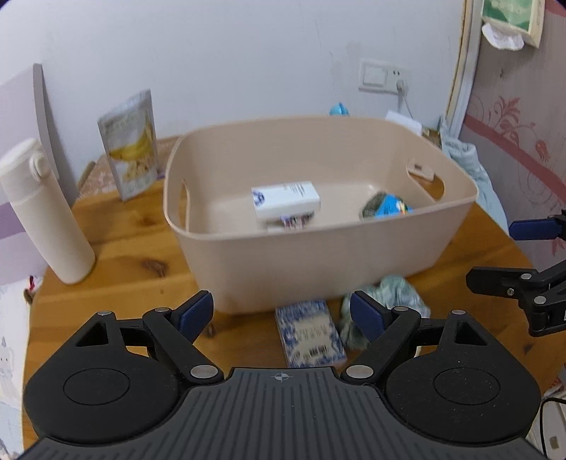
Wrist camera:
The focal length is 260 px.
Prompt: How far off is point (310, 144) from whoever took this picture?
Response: Roughly 34.2 centimeters

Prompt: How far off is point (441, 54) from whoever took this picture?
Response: Roughly 57.3 centimeters

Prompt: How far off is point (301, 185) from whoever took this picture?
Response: Roughly 25.3 centimeters

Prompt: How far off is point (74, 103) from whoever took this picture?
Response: Roughly 41.0 centimeters

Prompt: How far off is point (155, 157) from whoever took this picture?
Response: Roughly 41.2 centimeters

